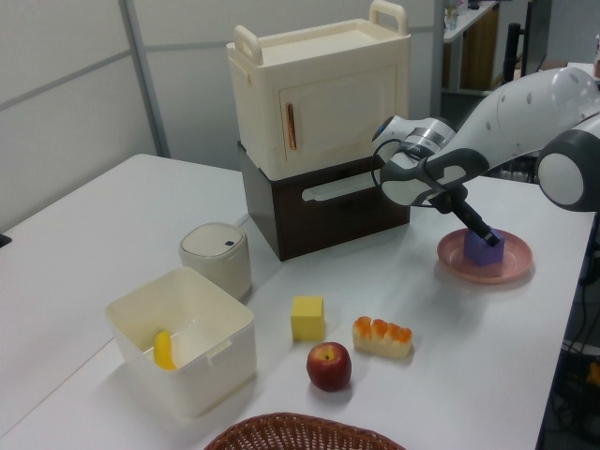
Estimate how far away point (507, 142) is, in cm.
84.0
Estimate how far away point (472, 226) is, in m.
1.170
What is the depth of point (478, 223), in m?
1.168
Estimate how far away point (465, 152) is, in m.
0.887
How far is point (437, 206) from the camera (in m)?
1.203
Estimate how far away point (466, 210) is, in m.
1.189
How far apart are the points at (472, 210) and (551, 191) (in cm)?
49.1
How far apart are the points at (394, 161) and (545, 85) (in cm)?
33.7
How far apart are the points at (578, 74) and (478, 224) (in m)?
0.454
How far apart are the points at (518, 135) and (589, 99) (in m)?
0.100
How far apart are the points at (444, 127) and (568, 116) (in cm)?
32.2
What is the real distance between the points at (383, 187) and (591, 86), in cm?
40.2
